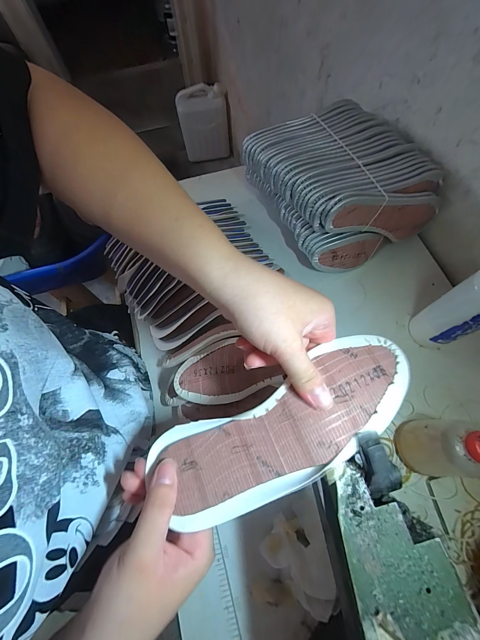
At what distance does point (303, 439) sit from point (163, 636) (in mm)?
1144

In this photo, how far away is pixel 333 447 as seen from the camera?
19.0 centimetres

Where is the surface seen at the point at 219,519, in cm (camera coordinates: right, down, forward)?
(-1.5, 14.9, 20.0)

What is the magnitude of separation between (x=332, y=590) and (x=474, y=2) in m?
0.681

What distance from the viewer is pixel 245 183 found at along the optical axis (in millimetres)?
535

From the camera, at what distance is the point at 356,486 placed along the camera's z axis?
0.189 metres

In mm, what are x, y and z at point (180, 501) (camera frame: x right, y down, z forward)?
(-46, 139, 205)

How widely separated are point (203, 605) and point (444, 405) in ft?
1.284

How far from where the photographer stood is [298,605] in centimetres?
30.3

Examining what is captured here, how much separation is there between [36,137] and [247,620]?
0.518 metres

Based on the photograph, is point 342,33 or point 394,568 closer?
point 394,568

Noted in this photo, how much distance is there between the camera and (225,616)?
304 millimetres

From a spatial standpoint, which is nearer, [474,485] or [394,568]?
[394,568]

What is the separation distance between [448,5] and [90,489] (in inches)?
26.26

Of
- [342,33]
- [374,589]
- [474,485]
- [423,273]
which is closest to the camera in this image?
[374,589]

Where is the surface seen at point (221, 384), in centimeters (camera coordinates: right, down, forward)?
(-2.4, 8.0, 33.5)

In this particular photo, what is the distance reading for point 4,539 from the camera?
158mm

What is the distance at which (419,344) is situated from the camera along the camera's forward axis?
404 mm

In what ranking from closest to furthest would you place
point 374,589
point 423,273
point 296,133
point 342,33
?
point 374,589 < point 296,133 < point 423,273 < point 342,33

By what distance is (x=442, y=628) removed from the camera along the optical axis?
160 millimetres

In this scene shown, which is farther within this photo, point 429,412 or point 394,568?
point 429,412

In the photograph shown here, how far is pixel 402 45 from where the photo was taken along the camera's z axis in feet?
1.302

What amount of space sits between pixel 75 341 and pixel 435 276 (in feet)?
1.737
